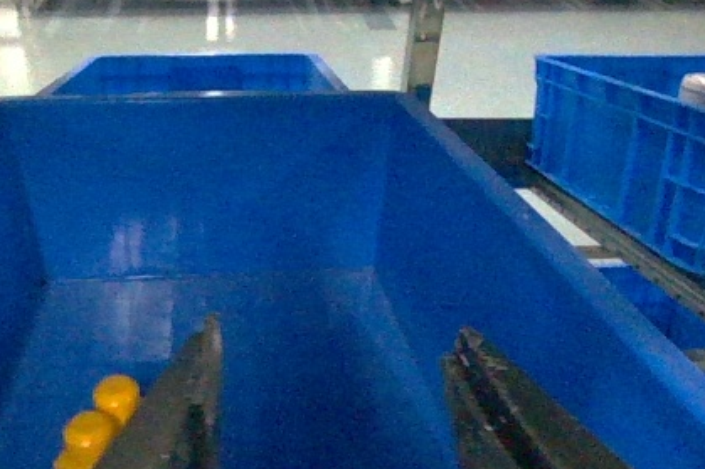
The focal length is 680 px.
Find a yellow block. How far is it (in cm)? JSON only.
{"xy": [115, 397], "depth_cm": 40.3}
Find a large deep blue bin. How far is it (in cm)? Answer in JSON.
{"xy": [111, 74], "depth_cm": 99.0}
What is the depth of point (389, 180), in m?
0.591
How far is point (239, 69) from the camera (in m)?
1.007
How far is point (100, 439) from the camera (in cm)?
37.5
